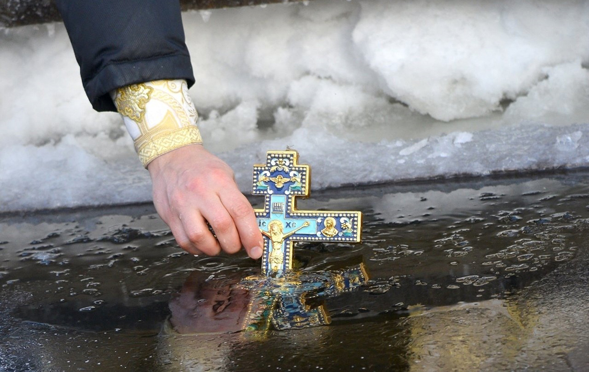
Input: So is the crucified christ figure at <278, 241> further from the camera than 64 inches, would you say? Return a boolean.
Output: False
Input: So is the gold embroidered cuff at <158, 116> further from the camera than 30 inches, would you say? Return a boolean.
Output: True
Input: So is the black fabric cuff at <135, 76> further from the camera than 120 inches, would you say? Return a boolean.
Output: False
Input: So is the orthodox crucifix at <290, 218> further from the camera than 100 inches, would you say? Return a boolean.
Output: False
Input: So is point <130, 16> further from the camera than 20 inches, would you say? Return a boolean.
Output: True
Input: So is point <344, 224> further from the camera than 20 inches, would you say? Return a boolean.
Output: True
